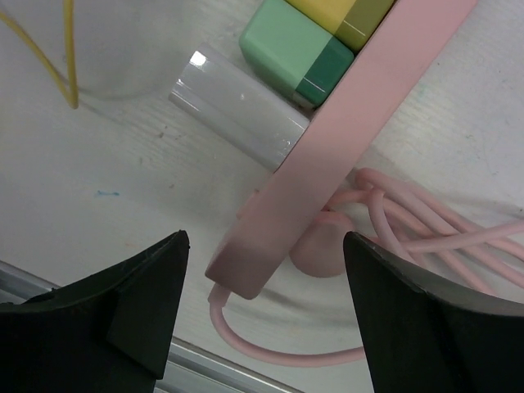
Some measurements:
Prompt: For someone standing behind the camera and looking the same way, is the pink power strip to their left or right?
A) left B) right
Response: B

Prompt: If the green USB cube at pixel (x=295, y=56) were in the middle of the frame, which direction, left or right, would the camera turn to put the pink power strip there instead?
A) left B) right
Response: B

